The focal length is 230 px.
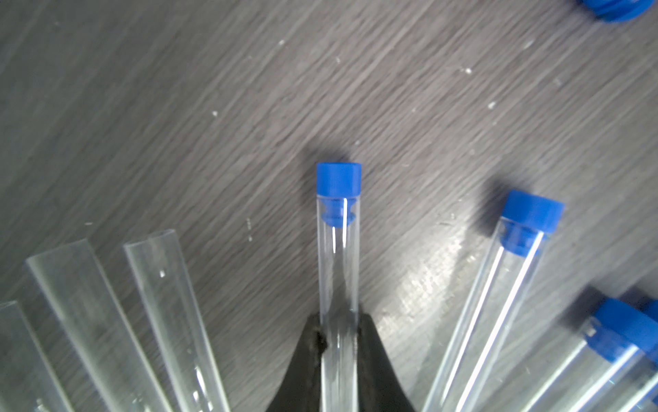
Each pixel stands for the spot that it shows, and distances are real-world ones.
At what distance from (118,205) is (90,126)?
2.8cm

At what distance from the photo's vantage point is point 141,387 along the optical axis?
4.02 inches

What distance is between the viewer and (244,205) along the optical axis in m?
0.089

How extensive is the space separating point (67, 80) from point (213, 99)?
0.172ft

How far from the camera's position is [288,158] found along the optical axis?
86 mm

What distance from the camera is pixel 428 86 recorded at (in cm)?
8.1

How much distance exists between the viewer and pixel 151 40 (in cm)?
8.0

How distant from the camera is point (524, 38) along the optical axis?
0.078 m

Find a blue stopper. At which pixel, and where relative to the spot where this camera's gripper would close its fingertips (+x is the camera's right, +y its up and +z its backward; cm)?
(339, 178), offset (0.2, 5.7, 1.9)

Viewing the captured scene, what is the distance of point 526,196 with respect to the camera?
0.079 m

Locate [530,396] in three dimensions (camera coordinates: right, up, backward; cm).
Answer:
(8.8, -8.1, -10.2)

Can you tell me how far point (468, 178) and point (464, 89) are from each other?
0.029 meters

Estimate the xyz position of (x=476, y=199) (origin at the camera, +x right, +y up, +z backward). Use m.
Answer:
(0.055, 0.001, -0.087)

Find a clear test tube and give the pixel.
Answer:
[338,271]

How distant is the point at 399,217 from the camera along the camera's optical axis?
8.9cm

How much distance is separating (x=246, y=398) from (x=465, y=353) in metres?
0.098
